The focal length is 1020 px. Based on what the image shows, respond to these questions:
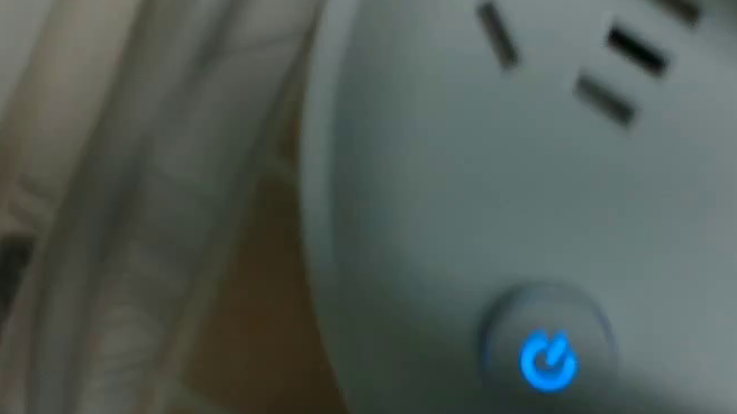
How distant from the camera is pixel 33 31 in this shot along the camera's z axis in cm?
12.6

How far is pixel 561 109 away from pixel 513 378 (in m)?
0.03

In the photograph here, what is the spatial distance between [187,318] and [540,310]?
6.5 centimetres

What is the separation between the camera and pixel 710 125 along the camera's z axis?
4.54 inches

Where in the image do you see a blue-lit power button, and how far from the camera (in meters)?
(547,360), 0.120 meters

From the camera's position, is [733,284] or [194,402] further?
[194,402]

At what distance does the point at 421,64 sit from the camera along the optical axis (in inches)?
4.81

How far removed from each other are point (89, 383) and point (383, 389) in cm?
5.9

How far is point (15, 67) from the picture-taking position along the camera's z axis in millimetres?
127

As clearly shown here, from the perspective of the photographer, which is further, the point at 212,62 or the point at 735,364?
the point at 212,62

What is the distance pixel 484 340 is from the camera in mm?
122

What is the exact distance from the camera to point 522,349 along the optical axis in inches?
4.73

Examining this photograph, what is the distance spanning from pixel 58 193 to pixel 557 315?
69 mm

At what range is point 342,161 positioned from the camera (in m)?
0.13

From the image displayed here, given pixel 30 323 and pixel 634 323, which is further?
pixel 30 323

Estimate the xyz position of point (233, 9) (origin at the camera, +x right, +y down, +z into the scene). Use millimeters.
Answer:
(-19, -28, 150)

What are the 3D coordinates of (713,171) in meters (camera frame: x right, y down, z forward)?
(0.040, -0.004, 0.116)

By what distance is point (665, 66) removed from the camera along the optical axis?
116 millimetres
